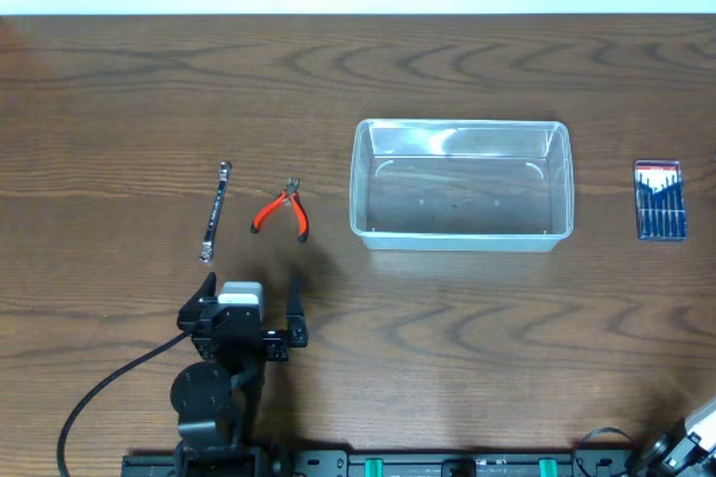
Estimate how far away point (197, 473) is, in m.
0.613
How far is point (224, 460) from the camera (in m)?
0.646
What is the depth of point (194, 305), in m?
0.705
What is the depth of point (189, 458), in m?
0.632
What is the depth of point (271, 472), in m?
0.698
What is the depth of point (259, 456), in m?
0.631
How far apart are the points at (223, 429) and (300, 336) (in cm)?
16.3
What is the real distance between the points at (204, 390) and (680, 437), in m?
0.521
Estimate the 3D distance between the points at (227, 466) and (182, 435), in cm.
7.2
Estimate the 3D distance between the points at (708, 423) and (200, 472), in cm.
54.1
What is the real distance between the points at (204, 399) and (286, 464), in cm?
20.7
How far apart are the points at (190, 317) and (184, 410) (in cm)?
14.3
